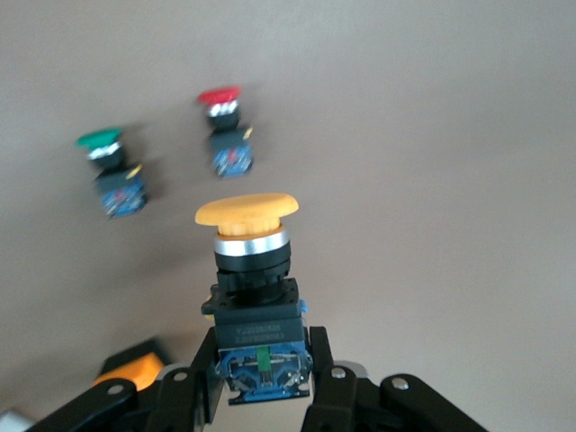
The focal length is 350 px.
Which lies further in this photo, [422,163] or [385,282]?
[385,282]

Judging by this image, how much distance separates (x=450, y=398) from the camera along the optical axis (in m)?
0.544

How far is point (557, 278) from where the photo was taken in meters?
0.476

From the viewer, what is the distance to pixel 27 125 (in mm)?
322

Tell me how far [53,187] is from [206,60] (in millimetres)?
199

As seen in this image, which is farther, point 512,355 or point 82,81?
point 512,355

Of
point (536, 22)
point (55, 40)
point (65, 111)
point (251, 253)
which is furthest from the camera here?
point (536, 22)

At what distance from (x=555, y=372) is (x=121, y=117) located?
71.3cm

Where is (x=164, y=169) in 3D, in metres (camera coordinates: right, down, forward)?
(-0.128, -0.049, 0.354)

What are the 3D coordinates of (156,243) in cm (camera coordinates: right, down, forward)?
(-14.7, 2.9, 38.3)

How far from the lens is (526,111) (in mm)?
377

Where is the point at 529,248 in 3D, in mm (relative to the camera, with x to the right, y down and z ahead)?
(312, 41, 450)

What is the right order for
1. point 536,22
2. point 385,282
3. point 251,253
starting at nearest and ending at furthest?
point 251,253, point 536,22, point 385,282

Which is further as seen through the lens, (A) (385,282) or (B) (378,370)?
(B) (378,370)

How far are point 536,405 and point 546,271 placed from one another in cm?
27.4

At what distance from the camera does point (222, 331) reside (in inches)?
5.31

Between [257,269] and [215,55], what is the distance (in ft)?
0.841

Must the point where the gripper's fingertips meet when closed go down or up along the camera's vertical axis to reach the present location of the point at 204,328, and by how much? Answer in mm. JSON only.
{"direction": "down", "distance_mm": 79}

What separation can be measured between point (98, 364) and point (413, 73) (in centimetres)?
49.8

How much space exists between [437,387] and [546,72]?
1.474ft

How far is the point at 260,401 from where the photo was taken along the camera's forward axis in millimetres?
139

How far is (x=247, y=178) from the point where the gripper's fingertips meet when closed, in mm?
230

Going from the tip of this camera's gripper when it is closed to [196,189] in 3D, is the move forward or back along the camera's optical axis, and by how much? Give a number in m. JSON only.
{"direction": "forward", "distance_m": 0.202}

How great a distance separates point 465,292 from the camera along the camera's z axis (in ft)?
1.522

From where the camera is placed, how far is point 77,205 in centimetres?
35.6

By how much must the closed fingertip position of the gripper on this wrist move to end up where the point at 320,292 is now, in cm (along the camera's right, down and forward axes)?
(4.9, 3.5, 27.2)

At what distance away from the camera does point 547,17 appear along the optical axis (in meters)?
0.343
